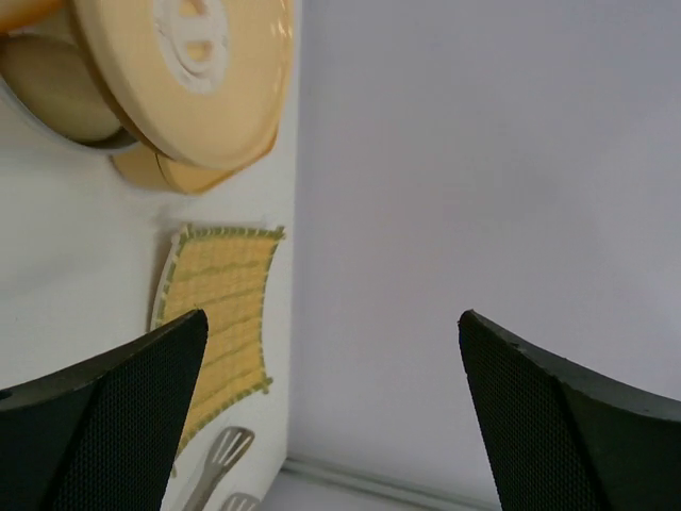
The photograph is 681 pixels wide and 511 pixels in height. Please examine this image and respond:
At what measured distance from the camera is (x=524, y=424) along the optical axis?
3.81 inches

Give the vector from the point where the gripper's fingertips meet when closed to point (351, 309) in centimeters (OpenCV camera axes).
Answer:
(2.2, 6.0, 52.1)

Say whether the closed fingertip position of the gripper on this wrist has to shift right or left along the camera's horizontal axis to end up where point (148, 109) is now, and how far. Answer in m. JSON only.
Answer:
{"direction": "left", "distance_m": 0.053}

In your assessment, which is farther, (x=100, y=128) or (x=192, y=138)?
(x=100, y=128)

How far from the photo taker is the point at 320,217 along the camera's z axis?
64.4cm

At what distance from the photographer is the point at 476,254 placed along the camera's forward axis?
592mm

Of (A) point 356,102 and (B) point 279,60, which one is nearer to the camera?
(B) point 279,60

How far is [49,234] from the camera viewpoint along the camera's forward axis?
24.9 cm

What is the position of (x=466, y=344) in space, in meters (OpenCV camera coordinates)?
(0.042, 0.029, 0.140)

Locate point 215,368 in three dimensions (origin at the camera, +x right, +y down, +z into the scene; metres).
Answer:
(-0.137, 0.121, 0.458)

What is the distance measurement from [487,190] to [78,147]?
1.621 ft

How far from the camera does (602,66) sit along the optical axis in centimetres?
48.9

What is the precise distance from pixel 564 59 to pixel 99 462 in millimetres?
597

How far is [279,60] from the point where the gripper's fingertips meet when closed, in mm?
123

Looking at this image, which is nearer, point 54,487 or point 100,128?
point 54,487

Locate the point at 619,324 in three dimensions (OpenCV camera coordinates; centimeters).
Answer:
(37.9, 8.8, 55.9)

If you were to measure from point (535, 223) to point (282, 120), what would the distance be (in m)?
0.365

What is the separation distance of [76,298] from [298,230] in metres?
0.408

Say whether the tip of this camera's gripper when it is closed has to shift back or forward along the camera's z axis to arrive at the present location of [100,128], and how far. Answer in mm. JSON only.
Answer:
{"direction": "forward", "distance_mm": 62}

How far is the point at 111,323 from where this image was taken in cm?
30.5

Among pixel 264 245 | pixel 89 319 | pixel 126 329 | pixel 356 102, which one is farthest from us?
pixel 356 102

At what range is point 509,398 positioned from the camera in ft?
0.344

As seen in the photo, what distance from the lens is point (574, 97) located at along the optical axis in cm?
50.7

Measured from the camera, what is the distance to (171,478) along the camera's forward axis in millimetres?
398

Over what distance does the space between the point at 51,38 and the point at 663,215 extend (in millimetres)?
624

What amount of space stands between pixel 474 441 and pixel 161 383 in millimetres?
672

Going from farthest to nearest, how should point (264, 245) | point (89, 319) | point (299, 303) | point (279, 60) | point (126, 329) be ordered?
point (299, 303) → point (264, 245) → point (126, 329) → point (89, 319) → point (279, 60)
